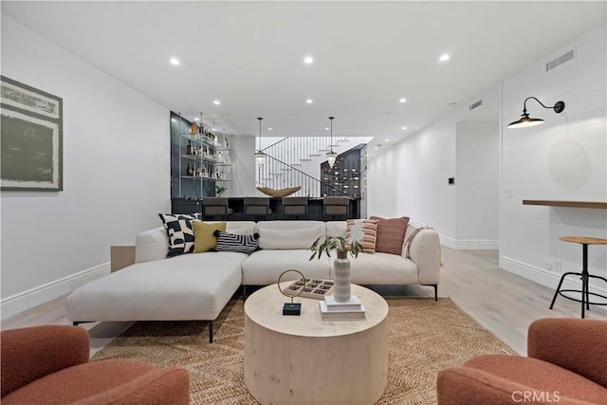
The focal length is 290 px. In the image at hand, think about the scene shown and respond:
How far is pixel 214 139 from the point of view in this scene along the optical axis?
288 inches

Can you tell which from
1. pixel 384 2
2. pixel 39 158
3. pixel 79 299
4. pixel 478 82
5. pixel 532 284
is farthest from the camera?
pixel 478 82

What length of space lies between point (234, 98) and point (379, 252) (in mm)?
3664

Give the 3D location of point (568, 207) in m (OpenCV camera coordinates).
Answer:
(2.94, 0.05, 3.20)

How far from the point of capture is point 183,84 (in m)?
4.46

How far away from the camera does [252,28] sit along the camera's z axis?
296 cm

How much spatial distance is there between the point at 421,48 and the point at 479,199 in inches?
147

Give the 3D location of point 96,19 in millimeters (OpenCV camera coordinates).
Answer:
(-2011, -1776, 2797)

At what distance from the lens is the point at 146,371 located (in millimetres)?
1156

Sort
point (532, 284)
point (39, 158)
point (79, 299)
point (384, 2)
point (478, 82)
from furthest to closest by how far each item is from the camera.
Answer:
1. point (478, 82)
2. point (532, 284)
3. point (39, 158)
4. point (384, 2)
5. point (79, 299)

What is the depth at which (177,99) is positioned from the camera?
17.0ft

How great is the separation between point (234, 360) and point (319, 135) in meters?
7.23

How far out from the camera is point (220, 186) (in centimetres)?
859

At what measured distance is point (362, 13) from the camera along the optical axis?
270 centimetres

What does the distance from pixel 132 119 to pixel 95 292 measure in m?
3.49

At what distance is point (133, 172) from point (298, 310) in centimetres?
427

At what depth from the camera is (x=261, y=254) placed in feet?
10.7

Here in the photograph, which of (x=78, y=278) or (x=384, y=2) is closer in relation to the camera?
(x=384, y=2)

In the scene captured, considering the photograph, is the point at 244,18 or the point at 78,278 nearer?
the point at 244,18

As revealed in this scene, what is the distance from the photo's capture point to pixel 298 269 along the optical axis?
2943 millimetres

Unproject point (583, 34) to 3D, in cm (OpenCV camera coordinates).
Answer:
(308, -184, 317)

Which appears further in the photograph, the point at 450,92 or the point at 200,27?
the point at 450,92

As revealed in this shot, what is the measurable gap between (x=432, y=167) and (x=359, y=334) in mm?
6388
